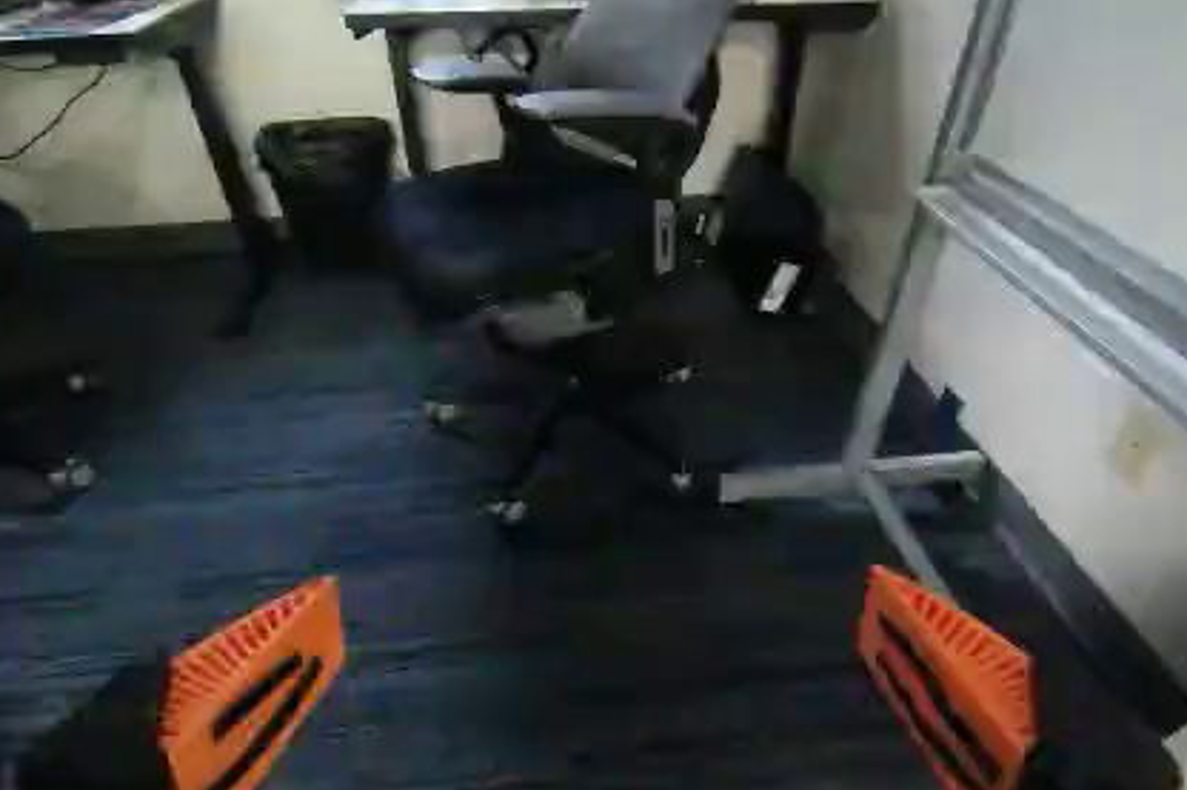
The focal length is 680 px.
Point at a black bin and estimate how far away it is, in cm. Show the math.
Location: (329, 163)
Edge pixels: (323, 118), (323, 266)
Size in the image = 266 - 118 = 148 px
Physical size ≈ 43.5 cm
Depth = focal length * physical size / size in the image = 680 * 43.5 / 148 = 199.9 cm
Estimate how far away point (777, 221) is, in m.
1.961
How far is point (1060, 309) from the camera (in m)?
0.704
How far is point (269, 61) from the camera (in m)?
1.974
